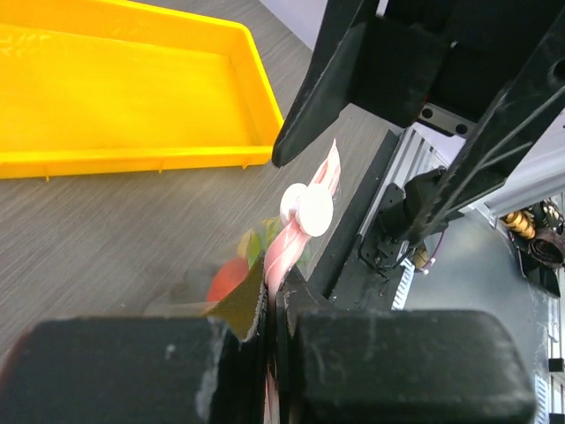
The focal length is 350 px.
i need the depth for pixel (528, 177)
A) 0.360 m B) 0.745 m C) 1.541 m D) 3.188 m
B
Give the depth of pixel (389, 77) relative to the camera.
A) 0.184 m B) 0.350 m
A
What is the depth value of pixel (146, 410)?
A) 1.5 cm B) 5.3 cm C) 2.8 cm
C
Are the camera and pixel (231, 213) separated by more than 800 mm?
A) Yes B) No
B
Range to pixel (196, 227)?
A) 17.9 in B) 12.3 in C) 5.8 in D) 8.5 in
A
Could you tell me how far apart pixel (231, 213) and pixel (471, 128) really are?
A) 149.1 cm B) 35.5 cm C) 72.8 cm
B
